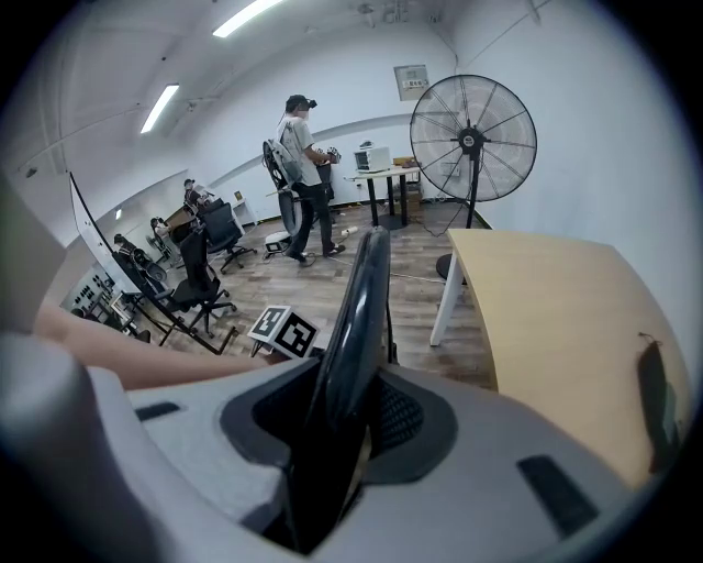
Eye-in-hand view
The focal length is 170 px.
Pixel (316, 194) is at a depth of 1.54 m.
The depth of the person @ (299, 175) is 1.39 m.
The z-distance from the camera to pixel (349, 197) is 3.02 m.
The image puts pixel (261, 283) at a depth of 1.93 m.
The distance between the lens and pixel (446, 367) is 0.83 m.
